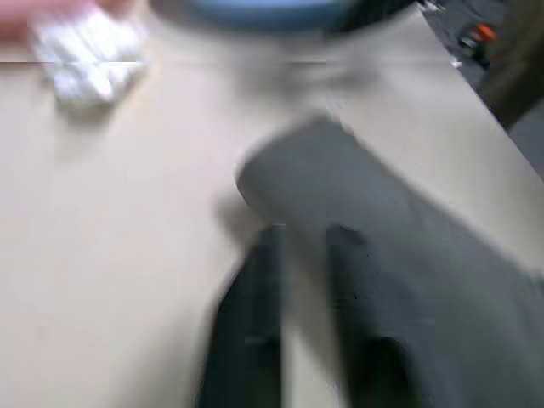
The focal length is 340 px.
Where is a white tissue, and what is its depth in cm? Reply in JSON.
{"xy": [89, 51], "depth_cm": 22.1}
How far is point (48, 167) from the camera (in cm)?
18.6
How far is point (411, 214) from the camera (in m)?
0.143
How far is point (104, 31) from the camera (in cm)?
23.6
